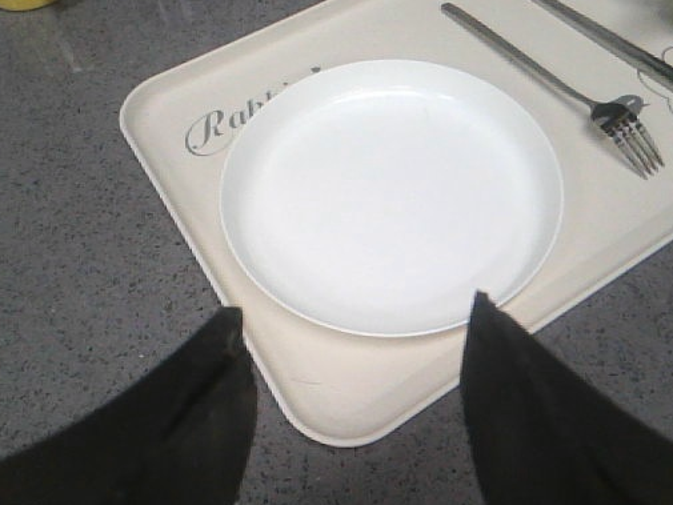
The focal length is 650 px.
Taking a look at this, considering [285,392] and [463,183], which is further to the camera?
[463,183]

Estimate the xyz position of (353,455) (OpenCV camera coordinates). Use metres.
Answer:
(0.008, 0.089, 0.297)

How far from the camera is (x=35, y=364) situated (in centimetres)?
33.3

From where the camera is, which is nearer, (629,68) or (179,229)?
(179,229)

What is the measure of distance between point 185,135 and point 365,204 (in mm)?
125

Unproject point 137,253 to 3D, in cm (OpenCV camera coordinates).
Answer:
(-10.7, 0.0, 36.1)

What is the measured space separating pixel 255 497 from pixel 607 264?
203mm

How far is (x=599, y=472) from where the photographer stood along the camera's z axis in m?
0.073

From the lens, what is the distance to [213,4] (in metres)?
0.471

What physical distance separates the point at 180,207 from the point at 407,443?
179 millimetres

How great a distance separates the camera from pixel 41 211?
0.383 meters

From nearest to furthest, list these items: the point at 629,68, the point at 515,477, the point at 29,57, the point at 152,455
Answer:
1. the point at 152,455
2. the point at 515,477
3. the point at 629,68
4. the point at 29,57

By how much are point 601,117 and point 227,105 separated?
22.7 centimetres

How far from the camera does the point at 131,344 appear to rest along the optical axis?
334 mm

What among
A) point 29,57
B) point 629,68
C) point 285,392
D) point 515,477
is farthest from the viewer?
point 29,57

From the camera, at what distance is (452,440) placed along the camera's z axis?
0.970ft

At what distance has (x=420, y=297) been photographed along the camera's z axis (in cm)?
33.0

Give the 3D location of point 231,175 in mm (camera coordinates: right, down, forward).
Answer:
(-58, -43, 363)

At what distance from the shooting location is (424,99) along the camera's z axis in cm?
39.8

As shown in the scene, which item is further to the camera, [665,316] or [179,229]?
[179,229]

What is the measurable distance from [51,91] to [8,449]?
9.18 inches

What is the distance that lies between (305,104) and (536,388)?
0.325 m

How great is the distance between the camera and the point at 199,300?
1.128ft
